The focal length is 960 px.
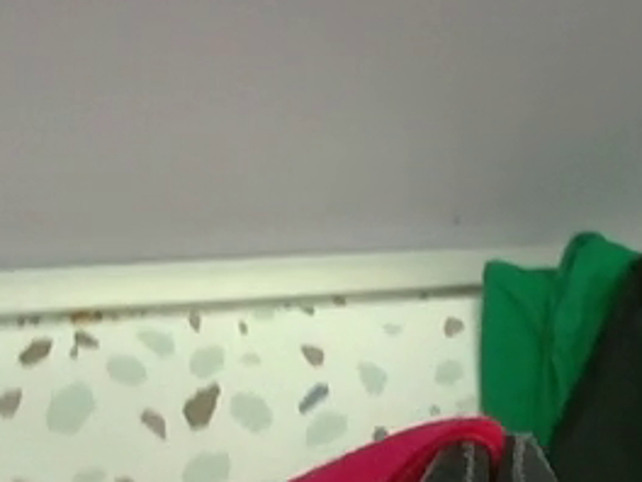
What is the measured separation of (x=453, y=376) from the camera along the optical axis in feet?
1.405

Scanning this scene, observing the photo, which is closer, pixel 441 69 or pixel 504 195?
pixel 441 69

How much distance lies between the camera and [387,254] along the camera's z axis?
18.07 inches

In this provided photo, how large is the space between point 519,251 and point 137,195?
187 mm

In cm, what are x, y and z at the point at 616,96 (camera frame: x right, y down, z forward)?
(12.2, -6.1, 39.0)

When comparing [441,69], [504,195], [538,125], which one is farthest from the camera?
[504,195]

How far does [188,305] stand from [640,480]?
8.06 inches

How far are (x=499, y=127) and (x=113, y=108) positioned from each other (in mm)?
150

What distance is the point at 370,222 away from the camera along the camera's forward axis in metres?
0.448

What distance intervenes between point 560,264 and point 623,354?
0.219ft

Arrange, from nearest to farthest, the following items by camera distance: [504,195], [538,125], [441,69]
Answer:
1. [441,69]
2. [538,125]
3. [504,195]

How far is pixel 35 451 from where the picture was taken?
384 mm

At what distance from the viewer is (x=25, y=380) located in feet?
1.307

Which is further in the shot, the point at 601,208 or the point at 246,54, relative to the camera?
the point at 601,208

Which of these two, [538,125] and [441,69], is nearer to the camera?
[441,69]

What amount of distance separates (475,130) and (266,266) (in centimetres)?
11.5

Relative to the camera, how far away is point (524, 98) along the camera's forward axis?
1.255 ft

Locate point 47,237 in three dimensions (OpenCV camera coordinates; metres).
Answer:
(-0.108, 0.000, 0.416)

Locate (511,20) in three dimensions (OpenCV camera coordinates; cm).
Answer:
(6.8, -7.8, 34.2)

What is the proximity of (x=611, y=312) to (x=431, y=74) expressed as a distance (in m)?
0.133

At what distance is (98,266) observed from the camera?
0.431 m

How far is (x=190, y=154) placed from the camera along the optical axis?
0.384 metres

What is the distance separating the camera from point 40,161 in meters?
0.375
